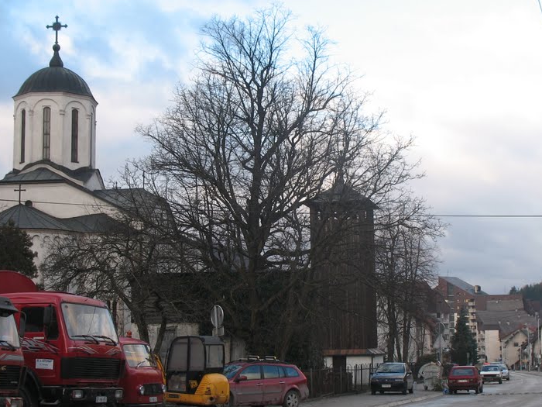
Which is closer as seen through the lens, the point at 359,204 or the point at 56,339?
the point at 56,339

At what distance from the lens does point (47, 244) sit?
58915mm

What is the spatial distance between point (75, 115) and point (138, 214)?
35138mm

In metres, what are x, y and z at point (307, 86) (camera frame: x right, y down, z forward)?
(1.53, -4.96, 36.65)

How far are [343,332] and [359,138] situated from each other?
74.1ft

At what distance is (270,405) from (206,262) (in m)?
8.54

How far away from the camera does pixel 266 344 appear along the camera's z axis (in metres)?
37.0

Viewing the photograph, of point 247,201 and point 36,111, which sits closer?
point 247,201

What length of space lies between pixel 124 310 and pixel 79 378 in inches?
1016

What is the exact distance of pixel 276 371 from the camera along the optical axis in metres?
28.7

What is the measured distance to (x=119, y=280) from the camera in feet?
114

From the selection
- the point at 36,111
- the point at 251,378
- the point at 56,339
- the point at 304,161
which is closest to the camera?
the point at 56,339

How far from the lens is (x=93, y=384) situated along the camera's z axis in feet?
61.8

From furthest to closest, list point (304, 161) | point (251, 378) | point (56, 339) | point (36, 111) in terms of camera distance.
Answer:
point (36, 111)
point (304, 161)
point (251, 378)
point (56, 339)

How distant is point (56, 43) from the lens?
237ft

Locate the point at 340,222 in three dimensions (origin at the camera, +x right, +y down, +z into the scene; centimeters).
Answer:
(284, 76, 3511)

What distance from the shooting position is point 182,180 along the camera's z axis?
116ft

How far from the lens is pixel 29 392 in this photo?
711 inches

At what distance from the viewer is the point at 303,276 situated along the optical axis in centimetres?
3576

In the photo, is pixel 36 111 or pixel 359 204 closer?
pixel 359 204

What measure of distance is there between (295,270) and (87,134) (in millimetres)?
37771

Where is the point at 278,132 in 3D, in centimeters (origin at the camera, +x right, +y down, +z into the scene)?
(31, -291, 3526)

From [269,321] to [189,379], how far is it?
40.1ft
